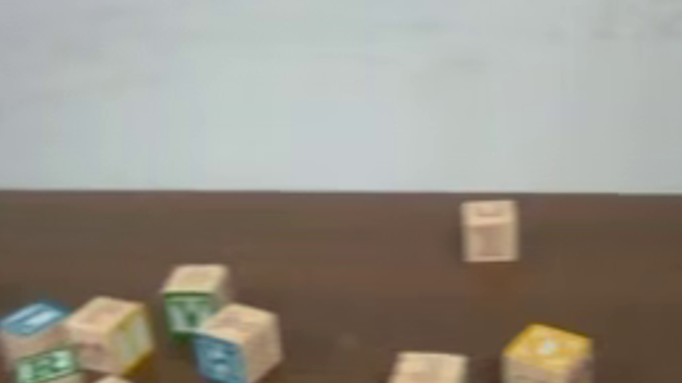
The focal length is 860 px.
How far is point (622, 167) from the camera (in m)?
0.61
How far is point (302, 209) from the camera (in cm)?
64.3
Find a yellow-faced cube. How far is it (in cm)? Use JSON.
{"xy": [551, 355], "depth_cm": 39.5}
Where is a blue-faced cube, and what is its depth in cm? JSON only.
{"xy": [239, 339], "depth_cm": 43.2}
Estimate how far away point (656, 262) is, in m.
0.52
